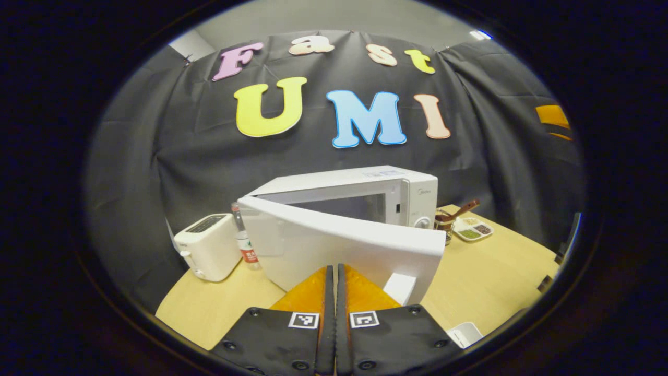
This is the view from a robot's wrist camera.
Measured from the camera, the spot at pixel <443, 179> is 76.1 centimetres away.
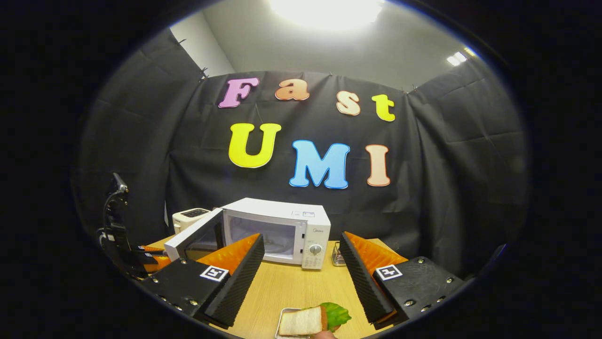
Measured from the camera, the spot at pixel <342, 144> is 90.0 centimetres away.
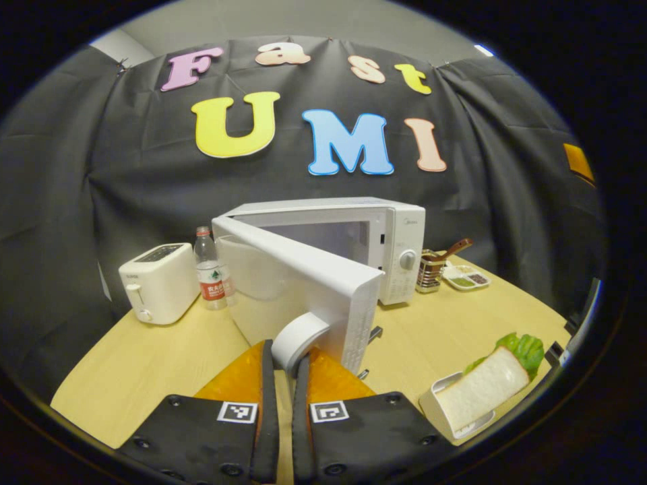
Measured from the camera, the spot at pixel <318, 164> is 76.5 centimetres away.
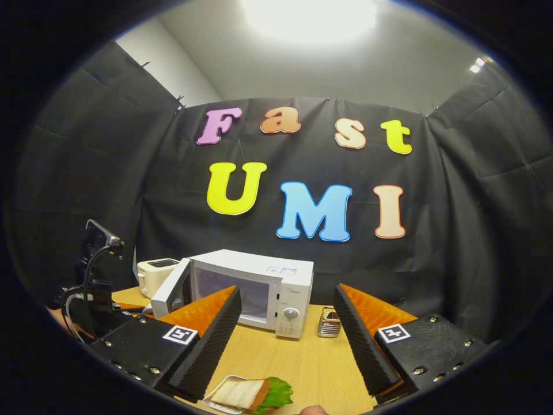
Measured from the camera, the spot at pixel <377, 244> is 77.9 centimetres away.
